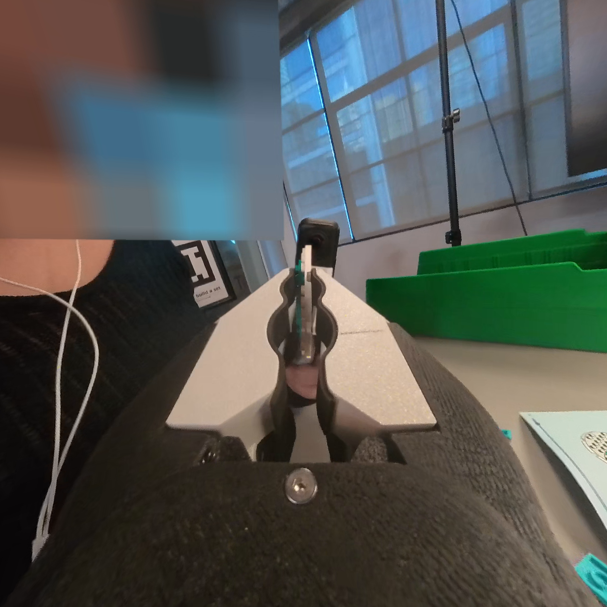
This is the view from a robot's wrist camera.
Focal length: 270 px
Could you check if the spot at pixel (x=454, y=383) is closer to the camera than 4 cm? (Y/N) N
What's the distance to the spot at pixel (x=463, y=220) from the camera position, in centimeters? 240.3
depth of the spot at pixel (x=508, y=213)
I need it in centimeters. 222.8
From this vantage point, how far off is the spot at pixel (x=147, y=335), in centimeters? 22.3
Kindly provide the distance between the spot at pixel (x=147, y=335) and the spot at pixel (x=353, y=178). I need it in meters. 2.980
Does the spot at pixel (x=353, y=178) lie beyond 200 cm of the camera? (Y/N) Y
